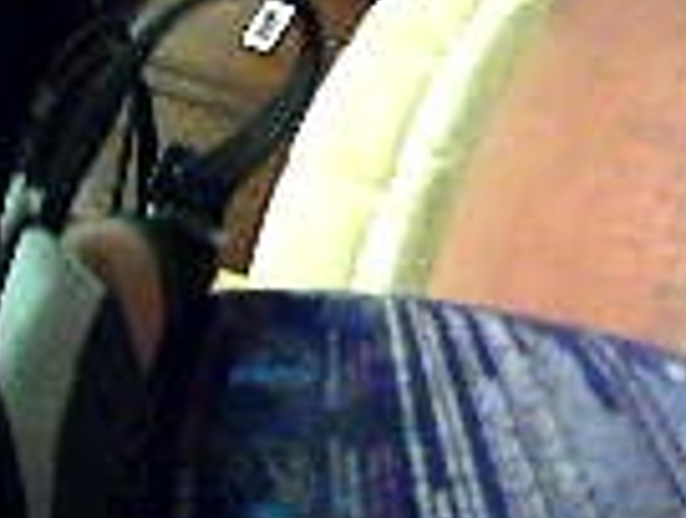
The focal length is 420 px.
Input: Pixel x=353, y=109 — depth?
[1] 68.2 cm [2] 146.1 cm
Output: [2] 146.1 cm
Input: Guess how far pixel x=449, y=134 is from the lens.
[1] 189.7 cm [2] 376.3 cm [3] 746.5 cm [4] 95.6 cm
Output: [4] 95.6 cm
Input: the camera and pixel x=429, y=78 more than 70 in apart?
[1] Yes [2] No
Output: [2] No
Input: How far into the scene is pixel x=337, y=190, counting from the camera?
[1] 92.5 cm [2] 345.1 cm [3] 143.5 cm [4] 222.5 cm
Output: [3] 143.5 cm
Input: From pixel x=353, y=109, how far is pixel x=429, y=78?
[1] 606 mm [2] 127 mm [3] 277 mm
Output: [3] 277 mm
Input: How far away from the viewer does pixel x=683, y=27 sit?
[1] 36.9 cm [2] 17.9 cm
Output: [2] 17.9 cm
